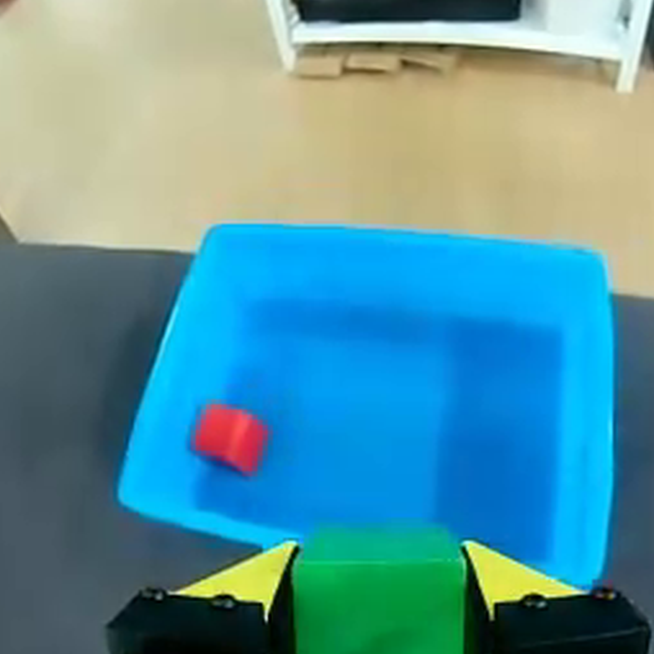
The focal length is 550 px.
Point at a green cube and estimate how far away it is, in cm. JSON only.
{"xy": [379, 629], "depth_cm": 9.8}
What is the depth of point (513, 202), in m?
1.319
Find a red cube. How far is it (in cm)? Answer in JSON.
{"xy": [227, 436], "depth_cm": 28.4}
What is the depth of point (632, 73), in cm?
143.3
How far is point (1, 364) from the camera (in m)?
0.358
